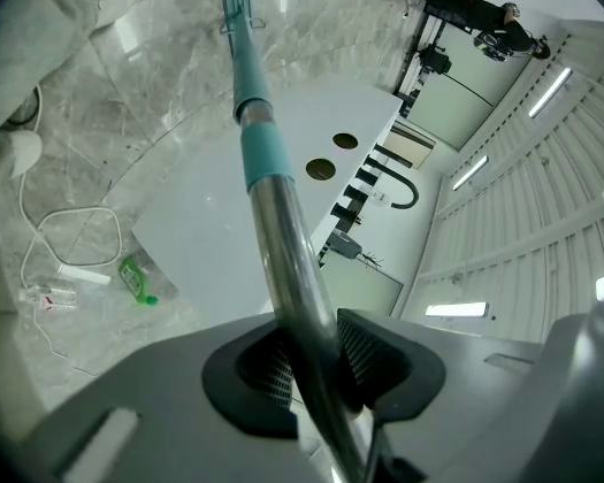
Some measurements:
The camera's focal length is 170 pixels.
Prompt: I'd like the distance from the camera to the surface at [337, 299].
Response: Around 3.65 meters

Prompt: Need the farther of the surface at [281, 317] and the surface at [471, 277] from the camera.
Response: The surface at [471, 277]

Prompt: does the surface at [411, 79] exceed 1.4 meters in distance from the camera
Yes or no?
Response: Yes

